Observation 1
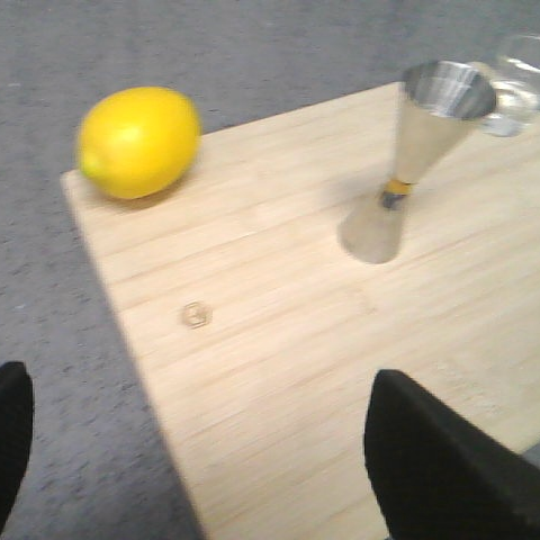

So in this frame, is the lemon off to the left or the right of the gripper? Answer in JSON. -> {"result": "left"}
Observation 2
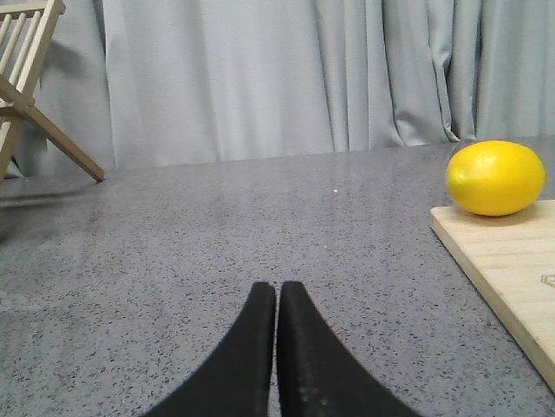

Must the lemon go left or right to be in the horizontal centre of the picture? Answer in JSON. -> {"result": "left"}
